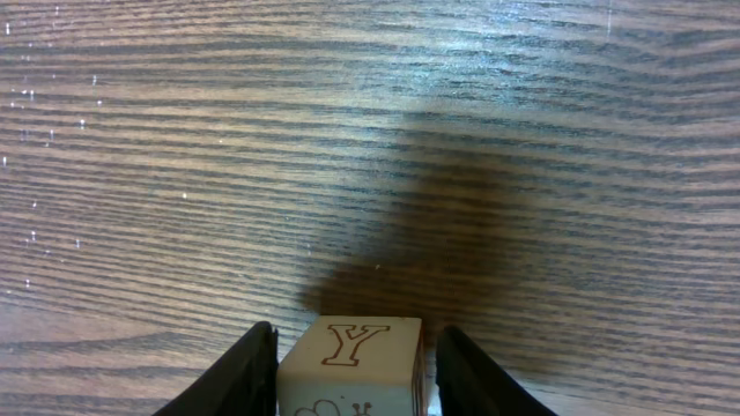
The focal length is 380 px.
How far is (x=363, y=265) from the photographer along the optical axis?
4.17 inches

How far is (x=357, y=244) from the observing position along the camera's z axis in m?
0.105

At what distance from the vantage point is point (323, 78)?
0.101 m

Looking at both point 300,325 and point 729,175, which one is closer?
point 729,175

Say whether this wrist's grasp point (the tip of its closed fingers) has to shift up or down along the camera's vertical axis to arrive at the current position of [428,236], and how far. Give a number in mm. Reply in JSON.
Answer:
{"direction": "up", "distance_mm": 27}

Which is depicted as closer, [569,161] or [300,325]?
[569,161]

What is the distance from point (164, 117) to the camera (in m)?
0.113

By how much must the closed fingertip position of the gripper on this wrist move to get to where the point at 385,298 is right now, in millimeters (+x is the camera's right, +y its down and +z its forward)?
(6, -9, 11)

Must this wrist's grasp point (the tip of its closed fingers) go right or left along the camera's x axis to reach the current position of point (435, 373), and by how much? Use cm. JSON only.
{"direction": "right", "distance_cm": 2.0}

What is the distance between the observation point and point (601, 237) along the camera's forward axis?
0.301ft

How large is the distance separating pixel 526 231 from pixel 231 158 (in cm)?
8.4

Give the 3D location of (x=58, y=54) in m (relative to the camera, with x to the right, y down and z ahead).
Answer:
(-0.097, -0.048, 0.117)

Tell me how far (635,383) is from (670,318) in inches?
0.75

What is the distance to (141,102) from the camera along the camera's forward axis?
113 mm

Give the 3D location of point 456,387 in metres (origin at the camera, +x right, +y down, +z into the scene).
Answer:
(0.019, 0.038, 0.078)

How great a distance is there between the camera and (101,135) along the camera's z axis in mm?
118

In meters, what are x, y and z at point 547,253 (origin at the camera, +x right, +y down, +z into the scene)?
(0.046, 0.012, 0.095)

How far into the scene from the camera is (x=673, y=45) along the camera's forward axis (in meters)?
0.083

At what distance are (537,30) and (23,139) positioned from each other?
6.36 inches

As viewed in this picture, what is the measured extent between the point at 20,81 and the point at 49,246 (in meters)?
0.056

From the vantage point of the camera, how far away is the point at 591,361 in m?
0.096

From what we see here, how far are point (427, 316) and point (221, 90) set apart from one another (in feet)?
0.284

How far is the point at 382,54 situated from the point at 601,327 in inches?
3.53

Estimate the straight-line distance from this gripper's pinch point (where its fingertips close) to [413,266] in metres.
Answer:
0.024
